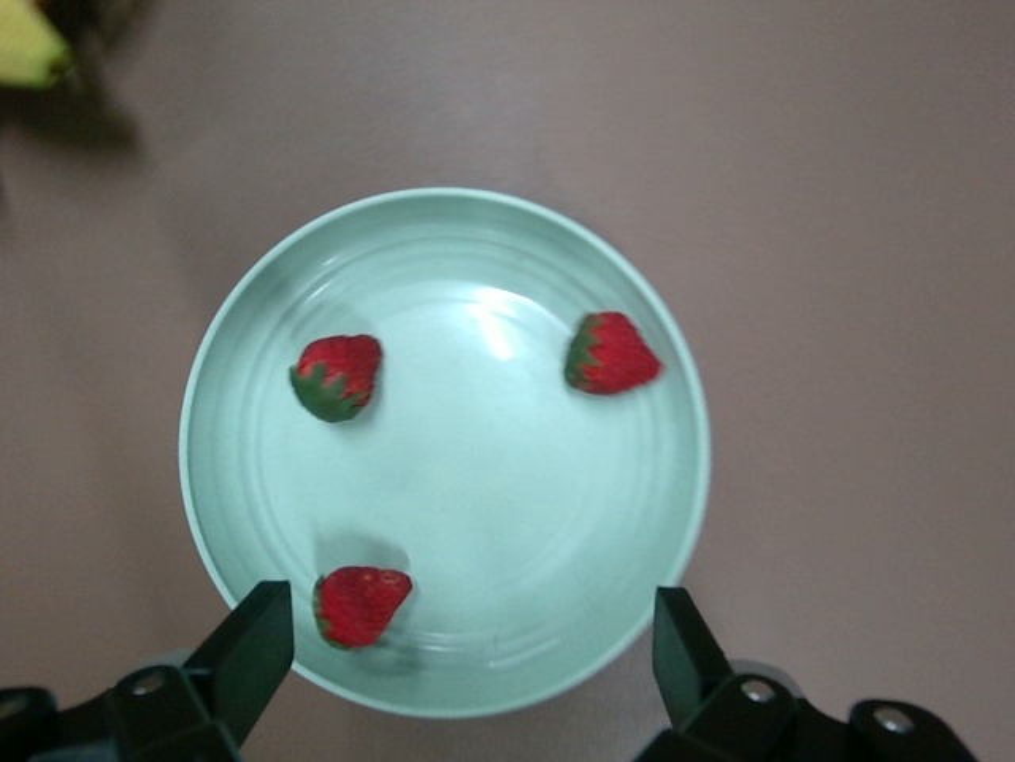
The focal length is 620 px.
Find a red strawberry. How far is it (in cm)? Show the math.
Position in the image: (611, 361)
Edge pixels: (569, 383), (639, 333)
Apparent span = √((639 − 569)² + (383 − 333)²) = 86 px
Real span ≈ 3.2 cm
Depth = focal length × real span / apparent span = 620 × 3.2 / 86 = 23.1 cm
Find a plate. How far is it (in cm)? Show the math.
Position in the image: (536, 504)
Edge pixels: (256, 264), (636, 635)
Apparent span = √((636 − 256)² + (635 − 264)²) = 531 px
Real span ≈ 19.7 cm
Depth = focal length × real span / apparent span = 620 × 19.7 / 531 = 23.0 cm
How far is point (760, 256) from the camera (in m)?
0.250
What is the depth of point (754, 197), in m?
0.249
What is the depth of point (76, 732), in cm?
9.9
